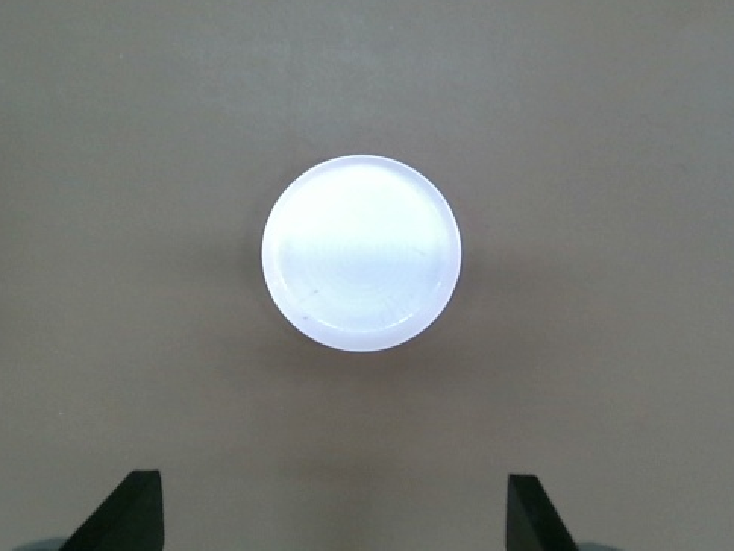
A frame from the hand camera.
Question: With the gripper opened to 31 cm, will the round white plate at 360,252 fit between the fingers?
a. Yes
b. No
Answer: a

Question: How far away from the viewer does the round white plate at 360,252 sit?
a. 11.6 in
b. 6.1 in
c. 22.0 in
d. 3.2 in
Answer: c

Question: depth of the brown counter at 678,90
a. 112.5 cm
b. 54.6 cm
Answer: b

